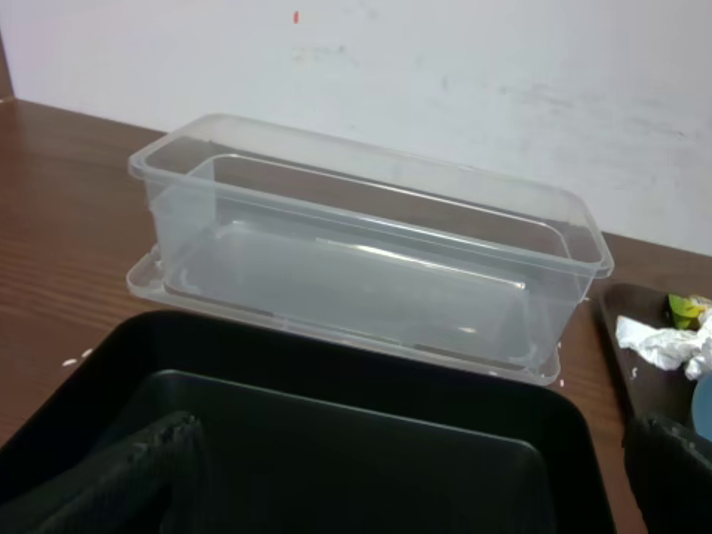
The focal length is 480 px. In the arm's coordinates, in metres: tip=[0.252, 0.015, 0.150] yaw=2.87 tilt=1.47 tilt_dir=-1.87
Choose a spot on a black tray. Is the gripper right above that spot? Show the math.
Black tray: pixel (367, 442)
Where the gripper would land: below the image
Error right in the image ~ 0.007 m
Error up in the image ~ 0.121 m
Image right, in the arm's axes = (cos(yaw), sin(yaw)) = (cos(2.87), sin(2.87)) = (-0.963, 0.268)
Image up, in the arm's axes = (-sin(yaw), cos(yaw)) = (-0.268, -0.963)
Move = error right * image right + error up * image up = 0.007 * (-0.963, 0.268) + 0.121 * (-0.268, -0.963) = (-0.039, -0.115) m
New position = tip + move = (0.252, 0.015) + (-0.039, -0.115) = (0.213, -0.100) m
Length of the move = sqrt((-0.039)**2 + (-0.115)**2) = 0.121 m
Lined up (within 0.02 m)? 0.121 >= 0.02, so no
